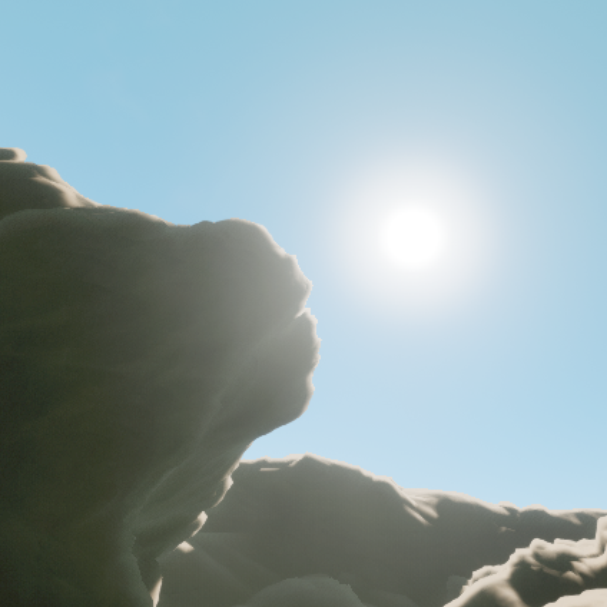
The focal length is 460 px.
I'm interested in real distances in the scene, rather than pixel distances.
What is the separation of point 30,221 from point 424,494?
5509 centimetres

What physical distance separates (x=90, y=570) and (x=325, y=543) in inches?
1625

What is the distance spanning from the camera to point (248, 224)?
2602 cm

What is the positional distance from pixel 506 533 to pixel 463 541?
276 inches

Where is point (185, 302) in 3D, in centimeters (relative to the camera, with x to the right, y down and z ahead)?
(-444, -12, 1837)

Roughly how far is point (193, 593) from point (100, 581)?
2966cm

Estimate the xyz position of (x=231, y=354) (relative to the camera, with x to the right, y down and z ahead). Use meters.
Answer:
(-2.97, 2.08, 20.45)

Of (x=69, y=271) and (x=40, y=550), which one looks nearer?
(x=40, y=550)

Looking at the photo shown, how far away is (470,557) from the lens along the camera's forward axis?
51483mm

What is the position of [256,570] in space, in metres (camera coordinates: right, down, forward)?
(-3.74, 23.34, 43.49)

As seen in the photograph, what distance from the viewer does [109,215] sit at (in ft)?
70.9

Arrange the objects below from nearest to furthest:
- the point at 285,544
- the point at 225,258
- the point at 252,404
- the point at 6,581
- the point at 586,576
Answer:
the point at 6,581, the point at 225,258, the point at 252,404, the point at 586,576, the point at 285,544

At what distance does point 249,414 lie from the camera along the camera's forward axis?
79.4ft

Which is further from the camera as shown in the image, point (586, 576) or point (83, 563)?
point (586, 576)

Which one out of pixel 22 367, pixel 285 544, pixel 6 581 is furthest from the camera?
pixel 285 544

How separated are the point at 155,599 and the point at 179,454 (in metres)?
14.9

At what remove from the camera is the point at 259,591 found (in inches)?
1561

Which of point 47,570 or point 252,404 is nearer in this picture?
point 47,570

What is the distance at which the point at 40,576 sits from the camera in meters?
13.1

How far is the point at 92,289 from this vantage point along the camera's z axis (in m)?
17.0

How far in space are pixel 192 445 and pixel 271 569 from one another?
32.3m

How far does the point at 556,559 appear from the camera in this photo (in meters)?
31.5

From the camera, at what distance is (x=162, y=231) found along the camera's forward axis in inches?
867
